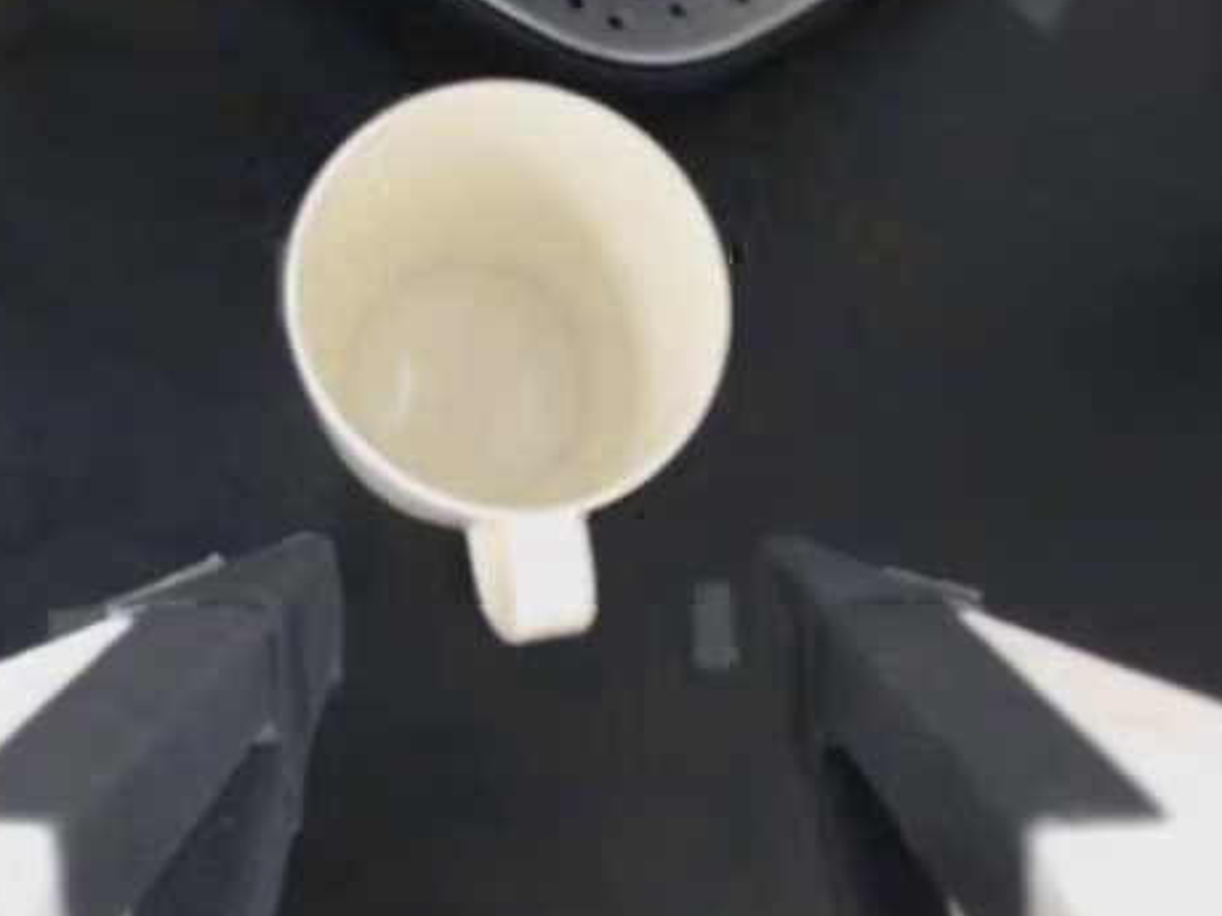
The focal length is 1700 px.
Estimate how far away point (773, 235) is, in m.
0.398
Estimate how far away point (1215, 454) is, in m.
0.411
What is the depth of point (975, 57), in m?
0.410
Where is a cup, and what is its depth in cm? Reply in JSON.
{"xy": [509, 280], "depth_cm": 38.5}
